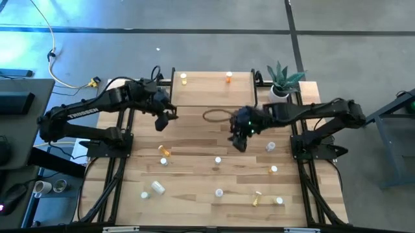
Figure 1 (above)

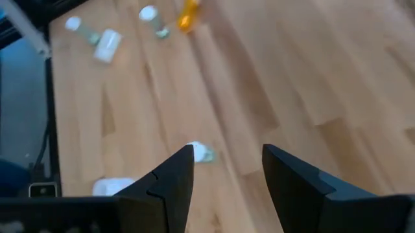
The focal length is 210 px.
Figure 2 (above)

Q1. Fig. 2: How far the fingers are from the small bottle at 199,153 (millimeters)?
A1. 207

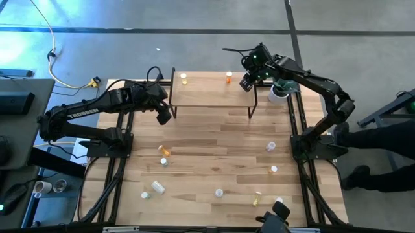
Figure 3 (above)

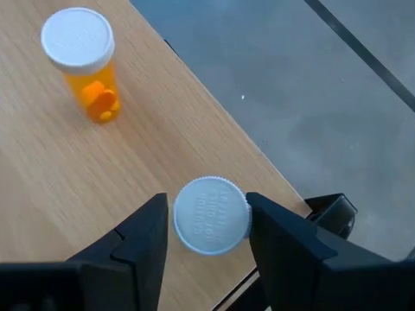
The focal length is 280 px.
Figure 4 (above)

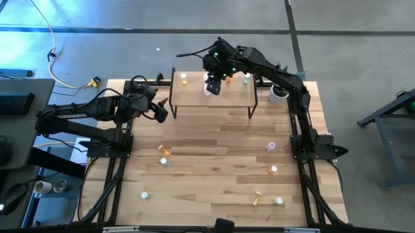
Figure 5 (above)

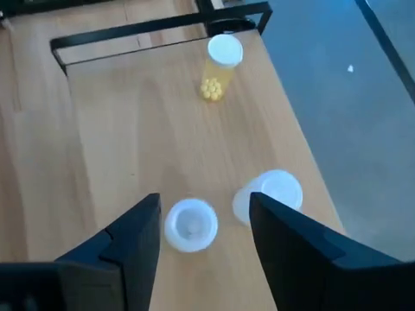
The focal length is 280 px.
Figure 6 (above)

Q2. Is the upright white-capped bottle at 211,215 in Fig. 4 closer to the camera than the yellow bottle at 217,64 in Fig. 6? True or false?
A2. true

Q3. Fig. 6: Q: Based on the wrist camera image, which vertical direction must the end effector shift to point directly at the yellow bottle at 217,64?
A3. up

